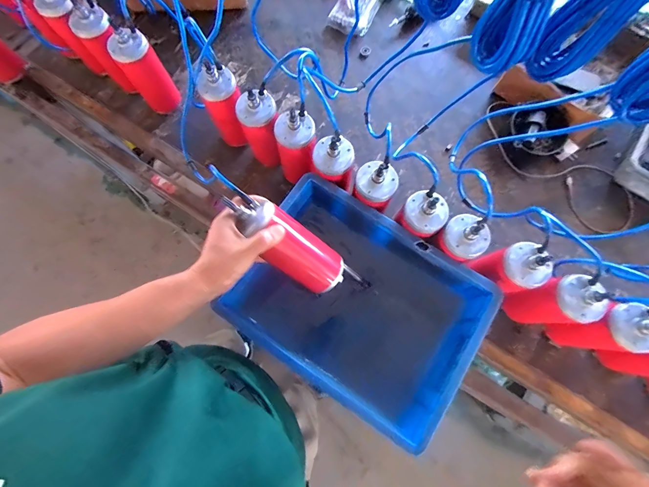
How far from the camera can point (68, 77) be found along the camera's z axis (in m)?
0.82

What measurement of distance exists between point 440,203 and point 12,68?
3.428 feet

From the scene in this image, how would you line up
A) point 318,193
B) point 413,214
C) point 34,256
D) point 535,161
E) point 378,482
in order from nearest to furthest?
point 413,214 < point 318,193 < point 535,161 < point 378,482 < point 34,256

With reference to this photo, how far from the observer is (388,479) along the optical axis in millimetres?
1170

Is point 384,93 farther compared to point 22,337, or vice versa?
point 384,93

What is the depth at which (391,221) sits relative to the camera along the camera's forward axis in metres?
0.55

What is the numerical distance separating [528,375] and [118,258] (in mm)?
1616

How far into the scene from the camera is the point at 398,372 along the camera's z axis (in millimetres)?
574

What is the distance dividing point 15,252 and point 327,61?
149.0cm

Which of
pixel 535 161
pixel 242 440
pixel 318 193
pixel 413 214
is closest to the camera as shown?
pixel 242 440

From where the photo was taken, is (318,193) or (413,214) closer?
(413,214)

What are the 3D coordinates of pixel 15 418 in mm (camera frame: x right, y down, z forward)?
(-213, 121, 213)

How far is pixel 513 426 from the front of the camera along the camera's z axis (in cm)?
114.1

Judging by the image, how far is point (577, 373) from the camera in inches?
23.89

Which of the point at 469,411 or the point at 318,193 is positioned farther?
the point at 469,411

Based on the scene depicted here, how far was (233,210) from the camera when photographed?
43.5 centimetres

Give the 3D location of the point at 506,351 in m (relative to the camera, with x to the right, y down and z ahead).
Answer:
(0.369, 0.219, 0.627)

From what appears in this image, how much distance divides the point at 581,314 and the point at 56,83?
118.0cm

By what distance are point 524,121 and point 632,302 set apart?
425mm

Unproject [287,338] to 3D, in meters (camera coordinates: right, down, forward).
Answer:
(-0.072, 0.182, 0.594)

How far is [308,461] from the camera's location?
54.3 cm

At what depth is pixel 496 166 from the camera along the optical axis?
28.82 inches

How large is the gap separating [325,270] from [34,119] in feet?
5.96
